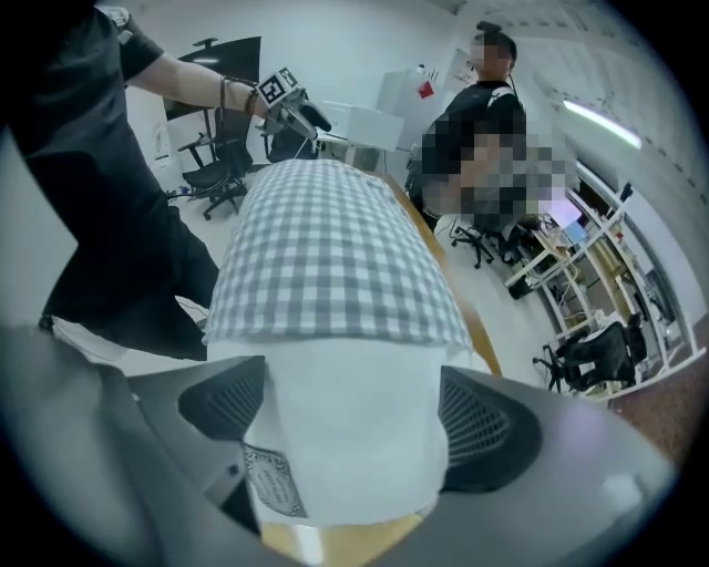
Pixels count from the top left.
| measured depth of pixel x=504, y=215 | 45.2 in |
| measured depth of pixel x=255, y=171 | 75.2 in |
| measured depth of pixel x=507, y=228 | 46.0 in |
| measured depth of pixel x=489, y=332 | 42.8 in |
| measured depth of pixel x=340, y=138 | 38.4 in |
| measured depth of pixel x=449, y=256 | 59.4 in |
